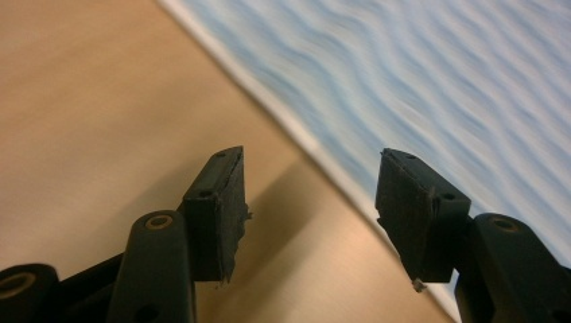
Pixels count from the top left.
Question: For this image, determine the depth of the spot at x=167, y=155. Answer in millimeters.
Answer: Approx. 134 millimeters

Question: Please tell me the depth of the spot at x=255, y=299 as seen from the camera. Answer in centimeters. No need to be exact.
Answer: Approx. 13 centimeters

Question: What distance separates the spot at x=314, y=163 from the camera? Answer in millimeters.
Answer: Approx. 146 millimeters

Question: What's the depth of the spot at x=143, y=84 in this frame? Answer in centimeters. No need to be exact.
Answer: Approx. 14 centimeters

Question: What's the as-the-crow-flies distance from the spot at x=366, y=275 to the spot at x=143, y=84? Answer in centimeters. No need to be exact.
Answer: Approx. 14 centimeters

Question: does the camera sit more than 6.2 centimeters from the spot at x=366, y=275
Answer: Yes

